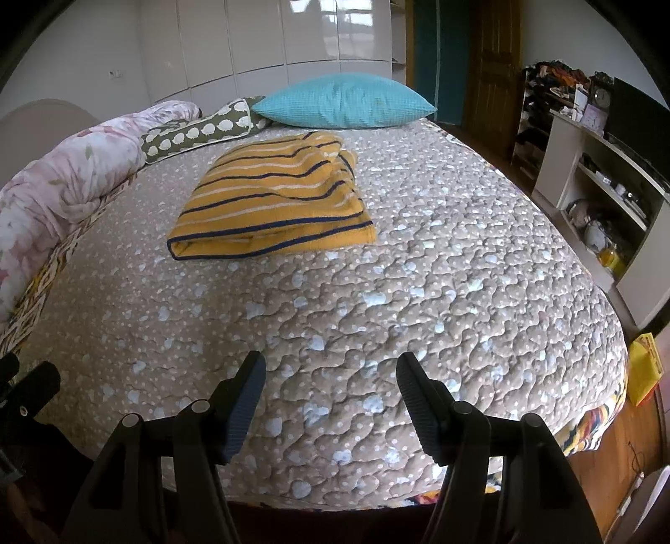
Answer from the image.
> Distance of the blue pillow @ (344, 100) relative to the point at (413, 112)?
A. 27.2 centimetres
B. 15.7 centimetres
B
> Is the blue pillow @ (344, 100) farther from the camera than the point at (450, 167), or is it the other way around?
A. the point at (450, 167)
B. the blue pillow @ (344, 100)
B
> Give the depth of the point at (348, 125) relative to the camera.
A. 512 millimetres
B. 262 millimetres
A
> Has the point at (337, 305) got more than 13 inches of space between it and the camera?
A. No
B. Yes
A
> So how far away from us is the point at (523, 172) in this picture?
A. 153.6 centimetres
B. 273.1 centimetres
A
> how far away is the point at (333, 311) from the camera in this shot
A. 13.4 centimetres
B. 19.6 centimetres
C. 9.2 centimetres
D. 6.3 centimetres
B
